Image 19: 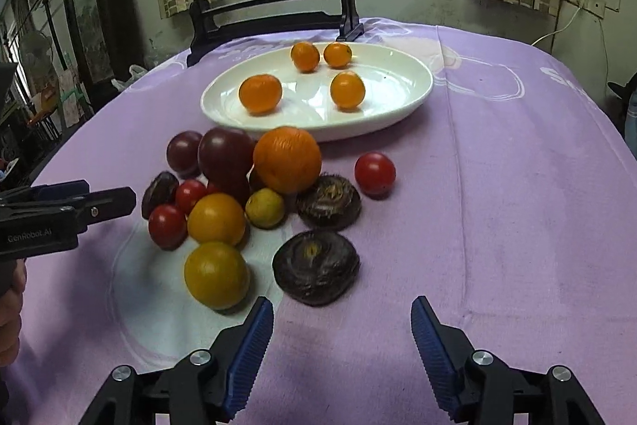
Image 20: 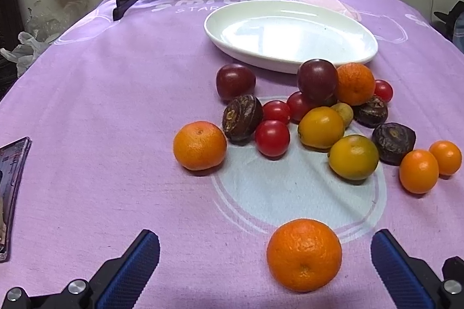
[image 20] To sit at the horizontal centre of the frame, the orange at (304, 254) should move left.
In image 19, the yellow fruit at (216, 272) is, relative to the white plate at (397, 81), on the left.
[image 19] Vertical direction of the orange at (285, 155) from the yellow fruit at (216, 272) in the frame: up
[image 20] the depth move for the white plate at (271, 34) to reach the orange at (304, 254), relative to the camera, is closer
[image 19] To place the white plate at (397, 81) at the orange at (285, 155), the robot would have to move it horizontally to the left in the image.
